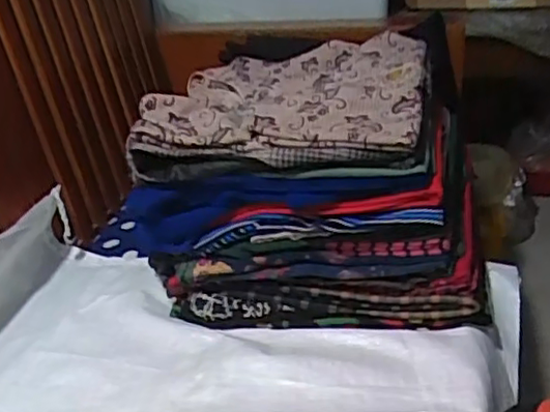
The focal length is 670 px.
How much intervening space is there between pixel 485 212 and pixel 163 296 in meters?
0.877

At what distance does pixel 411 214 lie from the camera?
625mm

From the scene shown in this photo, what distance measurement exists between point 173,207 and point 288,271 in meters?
0.130

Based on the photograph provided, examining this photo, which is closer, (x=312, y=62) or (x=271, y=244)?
(x=271, y=244)

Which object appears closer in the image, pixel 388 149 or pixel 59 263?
pixel 388 149

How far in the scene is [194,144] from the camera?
637mm

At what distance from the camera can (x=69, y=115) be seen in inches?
34.60

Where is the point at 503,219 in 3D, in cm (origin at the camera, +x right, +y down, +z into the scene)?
(48.7, 3.0, 142.3)

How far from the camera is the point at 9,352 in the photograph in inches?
25.84

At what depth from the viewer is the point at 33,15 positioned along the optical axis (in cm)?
83.9

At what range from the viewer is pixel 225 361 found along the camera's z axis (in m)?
0.615

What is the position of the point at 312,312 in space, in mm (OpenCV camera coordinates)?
(37, 106, 669)

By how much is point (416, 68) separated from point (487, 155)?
2.657 feet

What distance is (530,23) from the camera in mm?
1376

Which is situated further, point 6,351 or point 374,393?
point 6,351

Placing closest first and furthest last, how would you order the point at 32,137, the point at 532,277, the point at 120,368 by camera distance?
the point at 120,368 → the point at 32,137 → the point at 532,277

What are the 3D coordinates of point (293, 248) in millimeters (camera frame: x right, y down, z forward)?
(18, 42, 660)

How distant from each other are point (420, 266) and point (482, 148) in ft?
2.883

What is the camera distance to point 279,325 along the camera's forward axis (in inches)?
26.49

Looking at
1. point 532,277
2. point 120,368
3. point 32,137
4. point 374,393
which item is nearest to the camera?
point 374,393

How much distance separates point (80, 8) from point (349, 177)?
1.802ft

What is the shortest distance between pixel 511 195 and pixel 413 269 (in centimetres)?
88.4

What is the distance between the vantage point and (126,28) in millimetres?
1054
